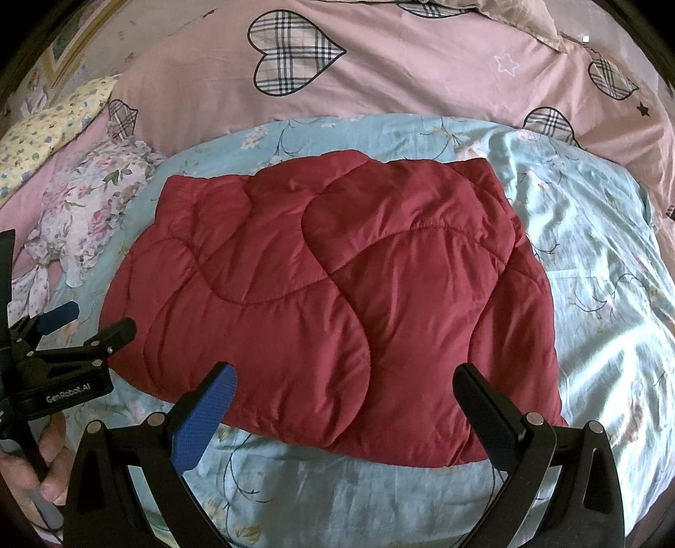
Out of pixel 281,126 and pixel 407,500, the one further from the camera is pixel 281,126.
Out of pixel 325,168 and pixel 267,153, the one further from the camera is pixel 267,153.
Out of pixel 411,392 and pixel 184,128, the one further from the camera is pixel 184,128.
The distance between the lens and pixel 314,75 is 37.7 cm.
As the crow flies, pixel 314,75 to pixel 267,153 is 18.8 cm.
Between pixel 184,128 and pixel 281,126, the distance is 27.1 cm.
